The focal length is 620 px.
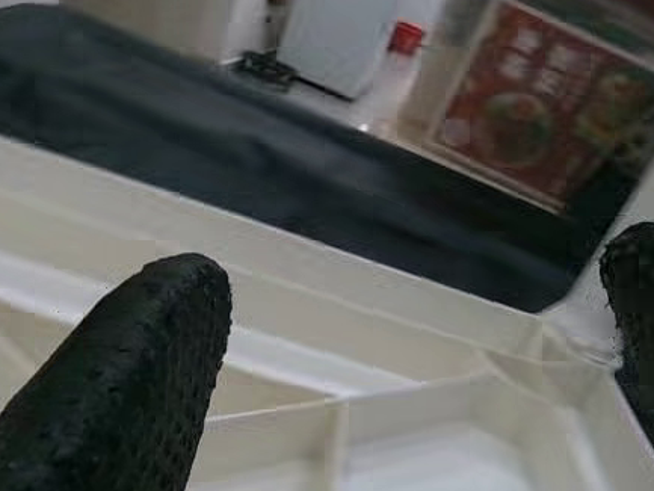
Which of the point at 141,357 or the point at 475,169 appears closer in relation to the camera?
the point at 141,357

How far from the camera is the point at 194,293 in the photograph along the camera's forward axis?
0.289ft

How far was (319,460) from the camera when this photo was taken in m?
0.23

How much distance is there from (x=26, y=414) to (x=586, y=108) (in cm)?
74.5

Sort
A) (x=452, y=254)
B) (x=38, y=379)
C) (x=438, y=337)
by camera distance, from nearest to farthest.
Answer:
(x=38, y=379) < (x=438, y=337) < (x=452, y=254)

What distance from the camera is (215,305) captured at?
0.10m

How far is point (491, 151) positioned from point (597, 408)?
48.7cm

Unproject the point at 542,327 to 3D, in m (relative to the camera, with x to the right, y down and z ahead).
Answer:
(0.119, 0.045, 0.332)

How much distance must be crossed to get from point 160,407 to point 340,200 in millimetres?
434

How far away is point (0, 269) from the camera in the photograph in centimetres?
27.1

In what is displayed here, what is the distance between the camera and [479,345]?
31.2 centimetres

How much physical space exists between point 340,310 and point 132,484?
233mm

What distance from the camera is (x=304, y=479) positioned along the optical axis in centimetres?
22.7

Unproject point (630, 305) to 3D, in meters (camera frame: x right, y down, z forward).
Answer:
(0.046, 0.009, 0.090)

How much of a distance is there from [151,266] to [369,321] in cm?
21.7

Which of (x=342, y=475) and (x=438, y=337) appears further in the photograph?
(x=438, y=337)

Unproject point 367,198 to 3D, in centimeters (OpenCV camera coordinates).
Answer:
(3.5, -4.0, 52.2)

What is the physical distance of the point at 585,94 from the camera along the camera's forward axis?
697 mm

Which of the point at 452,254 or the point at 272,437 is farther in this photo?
the point at 452,254

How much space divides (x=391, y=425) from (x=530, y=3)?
0.59m

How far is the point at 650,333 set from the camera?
8.5cm

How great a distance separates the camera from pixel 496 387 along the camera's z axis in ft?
0.97

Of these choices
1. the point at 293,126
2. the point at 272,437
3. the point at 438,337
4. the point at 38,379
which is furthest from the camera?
the point at 293,126
